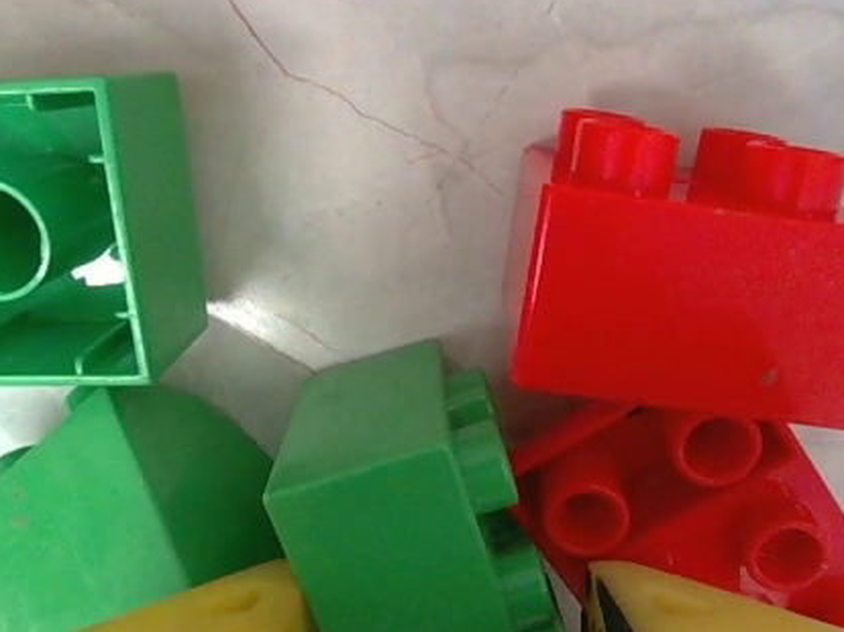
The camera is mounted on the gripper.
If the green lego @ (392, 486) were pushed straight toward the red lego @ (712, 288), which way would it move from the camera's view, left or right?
right
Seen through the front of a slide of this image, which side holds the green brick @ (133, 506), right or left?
left
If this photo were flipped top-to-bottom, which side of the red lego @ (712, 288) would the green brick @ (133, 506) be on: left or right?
left
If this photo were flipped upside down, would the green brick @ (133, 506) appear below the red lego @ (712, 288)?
no
